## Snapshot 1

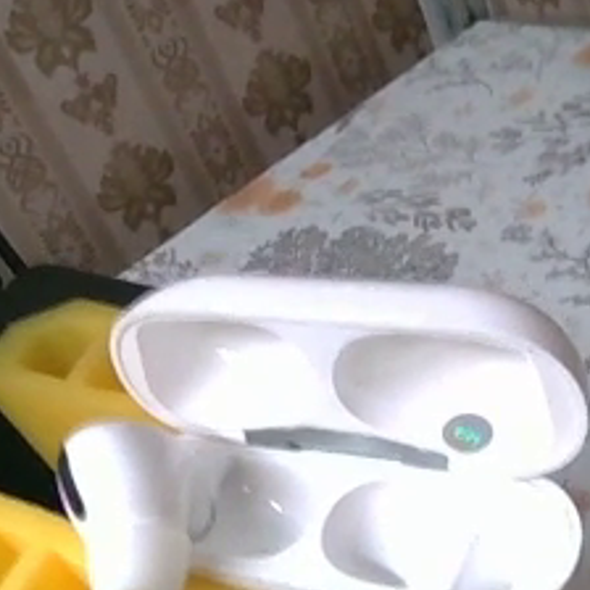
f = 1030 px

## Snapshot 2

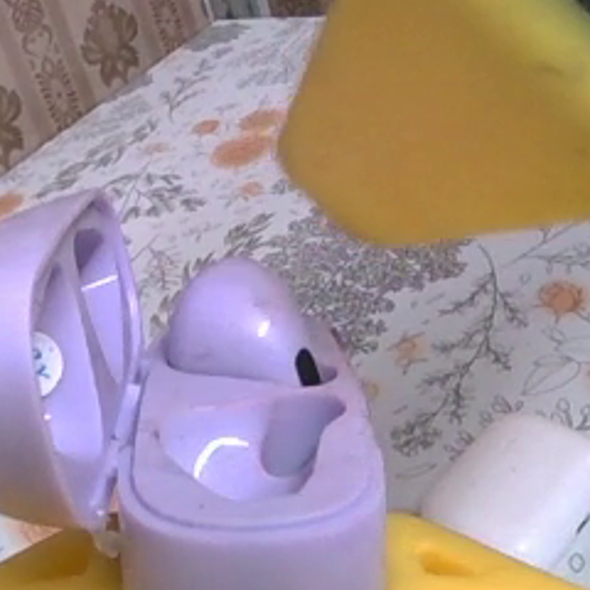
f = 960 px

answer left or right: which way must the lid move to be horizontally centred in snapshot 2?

Right.

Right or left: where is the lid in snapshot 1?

Right.

